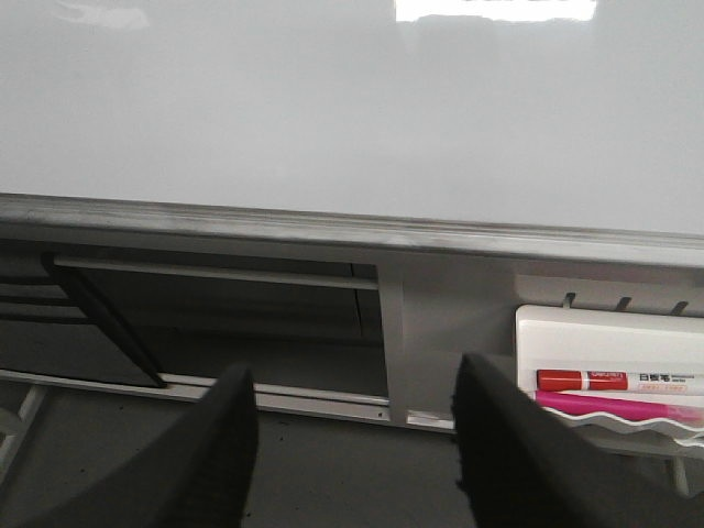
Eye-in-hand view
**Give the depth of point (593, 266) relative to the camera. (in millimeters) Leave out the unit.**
320

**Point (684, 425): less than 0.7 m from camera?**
yes

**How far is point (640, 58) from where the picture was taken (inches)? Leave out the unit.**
10.4

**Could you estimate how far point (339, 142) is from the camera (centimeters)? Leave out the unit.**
31.2

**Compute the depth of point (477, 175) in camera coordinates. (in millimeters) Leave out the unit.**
306

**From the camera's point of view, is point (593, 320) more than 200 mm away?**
yes

